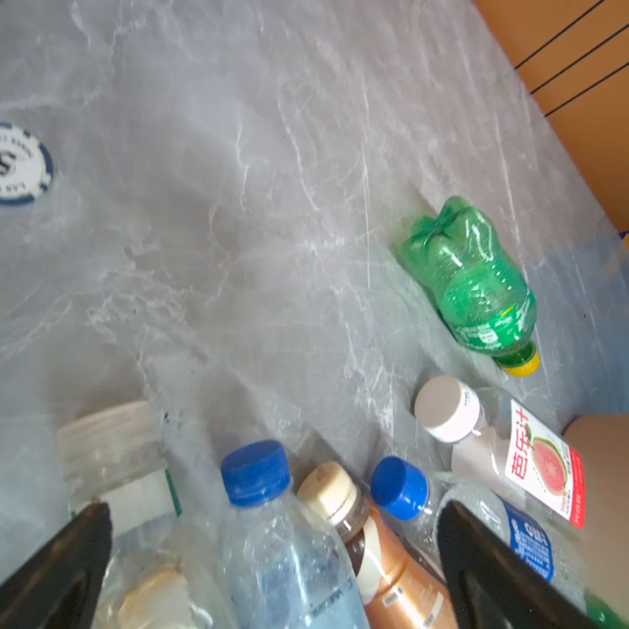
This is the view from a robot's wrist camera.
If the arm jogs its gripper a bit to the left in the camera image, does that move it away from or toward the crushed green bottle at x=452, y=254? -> away from
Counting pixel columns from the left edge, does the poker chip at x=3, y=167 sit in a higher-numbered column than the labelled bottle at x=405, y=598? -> no
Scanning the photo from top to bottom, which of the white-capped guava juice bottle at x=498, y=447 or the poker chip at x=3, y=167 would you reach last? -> the white-capped guava juice bottle
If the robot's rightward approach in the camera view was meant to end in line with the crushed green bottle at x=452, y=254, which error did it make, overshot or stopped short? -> stopped short
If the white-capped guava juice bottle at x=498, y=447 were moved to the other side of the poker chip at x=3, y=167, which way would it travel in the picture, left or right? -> left
